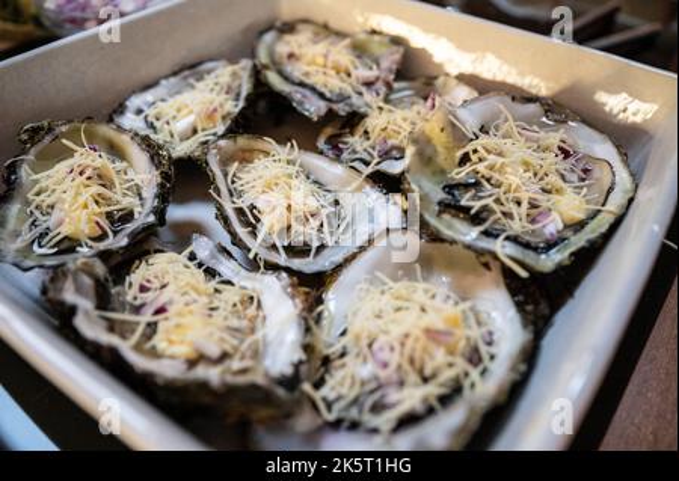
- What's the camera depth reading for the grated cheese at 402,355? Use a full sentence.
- Measured from the camera, the grated cheese at 402,355 is 0.279 m away.
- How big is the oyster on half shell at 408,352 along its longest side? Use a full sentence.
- Tip to tip, the oyster on half shell at 408,352 measures about 0.094 m.
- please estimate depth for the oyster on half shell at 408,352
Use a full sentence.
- By my estimate, the oyster on half shell at 408,352 is 0.279 m from the camera.
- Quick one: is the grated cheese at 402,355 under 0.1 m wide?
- yes
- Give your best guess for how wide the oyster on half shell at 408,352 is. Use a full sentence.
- Measured across, the oyster on half shell at 408,352 comes to 0.067 m.
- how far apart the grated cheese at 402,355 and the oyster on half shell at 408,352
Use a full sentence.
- The grated cheese at 402,355 and the oyster on half shell at 408,352 are 0.002 m apart.
